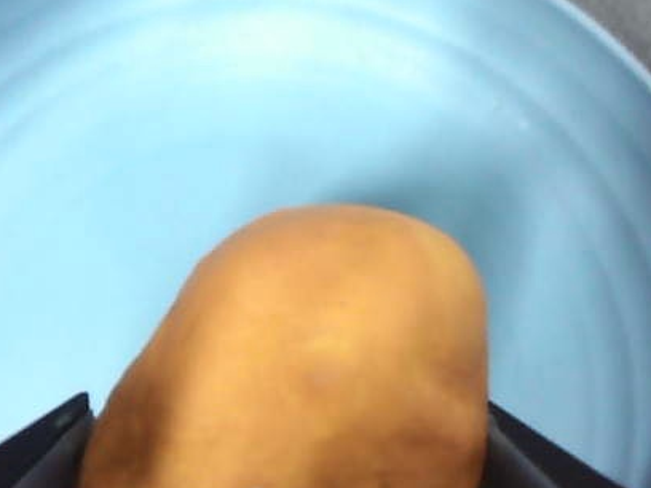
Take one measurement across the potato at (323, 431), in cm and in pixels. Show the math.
Actual size ≈ 6.0 cm
Opposite edges: (93, 431), (487, 431)
Apparent size = 487 − 93 = 394 px
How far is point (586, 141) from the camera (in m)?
0.148
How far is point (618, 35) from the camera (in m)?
0.165
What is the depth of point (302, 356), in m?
0.095
